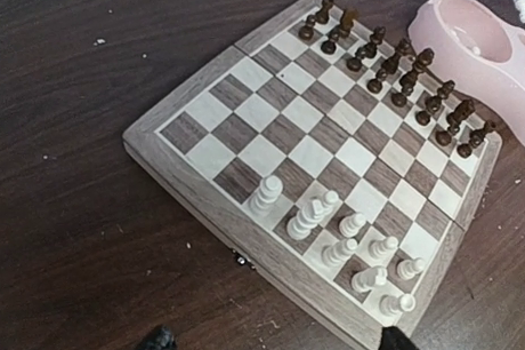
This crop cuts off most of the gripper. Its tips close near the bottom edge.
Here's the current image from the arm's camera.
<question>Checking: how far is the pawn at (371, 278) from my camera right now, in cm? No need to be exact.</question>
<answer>roughly 26 cm</answer>
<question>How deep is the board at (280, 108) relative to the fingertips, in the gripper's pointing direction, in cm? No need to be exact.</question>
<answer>roughly 27 cm</answer>
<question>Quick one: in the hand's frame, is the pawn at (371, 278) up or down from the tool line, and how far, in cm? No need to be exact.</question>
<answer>down by 10 cm</answer>
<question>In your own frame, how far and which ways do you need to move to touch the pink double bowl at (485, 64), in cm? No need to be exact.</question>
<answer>right by 25 cm, up by 1 cm, forward by 36 cm</answer>
